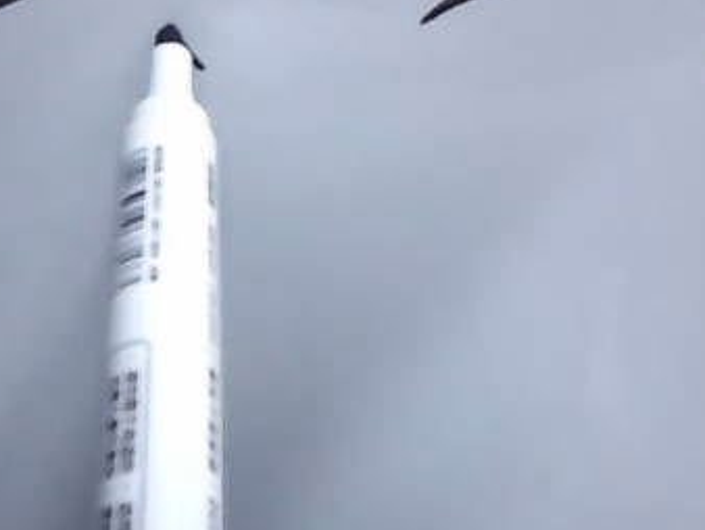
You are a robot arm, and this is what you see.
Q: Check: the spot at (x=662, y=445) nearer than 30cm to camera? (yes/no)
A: yes
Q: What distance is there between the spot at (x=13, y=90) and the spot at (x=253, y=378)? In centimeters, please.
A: ~7.5cm
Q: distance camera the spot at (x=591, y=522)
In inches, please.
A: ~7.9in
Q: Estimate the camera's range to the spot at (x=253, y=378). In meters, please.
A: ~0.198m
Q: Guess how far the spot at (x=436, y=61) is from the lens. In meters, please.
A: ~0.154m
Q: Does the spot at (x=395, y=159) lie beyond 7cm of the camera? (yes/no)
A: yes
